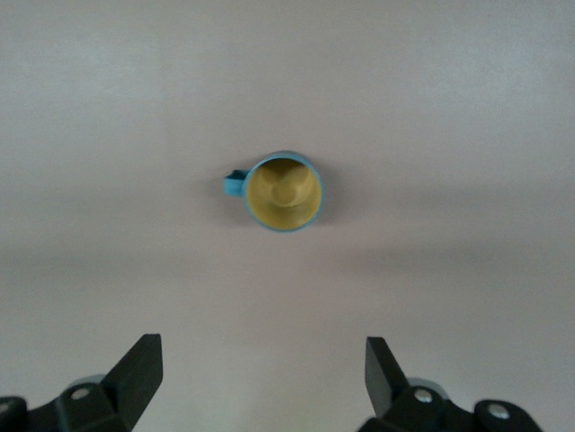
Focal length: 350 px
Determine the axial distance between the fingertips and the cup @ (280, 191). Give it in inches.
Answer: 11.6 inches.
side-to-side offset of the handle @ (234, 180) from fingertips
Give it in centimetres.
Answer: Left by 4.5 centimetres.
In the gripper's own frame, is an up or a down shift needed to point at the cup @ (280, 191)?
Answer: Up.
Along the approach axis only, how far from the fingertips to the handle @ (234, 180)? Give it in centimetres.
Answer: 21.6 centimetres.
